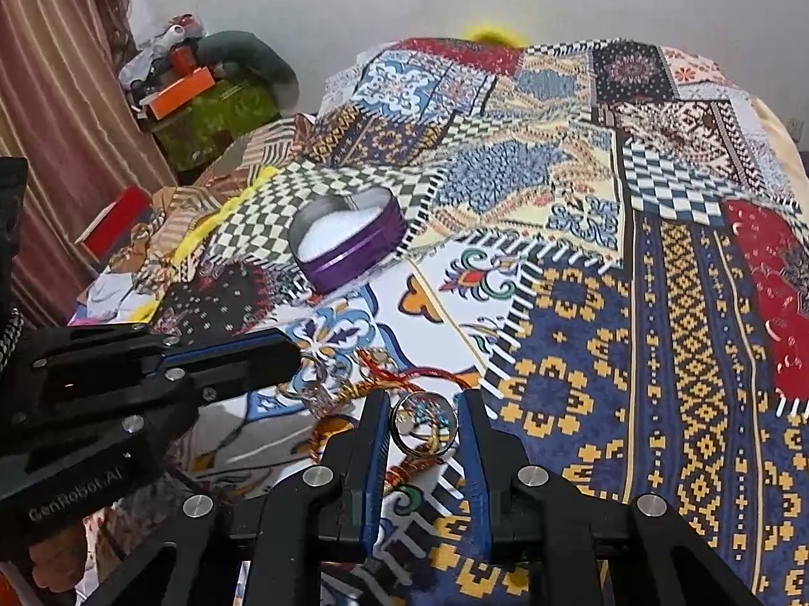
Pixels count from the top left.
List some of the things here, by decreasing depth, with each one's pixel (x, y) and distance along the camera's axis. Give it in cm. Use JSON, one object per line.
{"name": "green storage box", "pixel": [194, 135], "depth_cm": 134.8}
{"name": "orange box", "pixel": [173, 96], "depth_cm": 116.0}
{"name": "yellow cloth", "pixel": [197, 236], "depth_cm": 52.3}
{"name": "purple heart-shaped tin", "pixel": [327, 272], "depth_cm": 29.5}
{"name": "red string bracelet", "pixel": [377, 371], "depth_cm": 19.3}

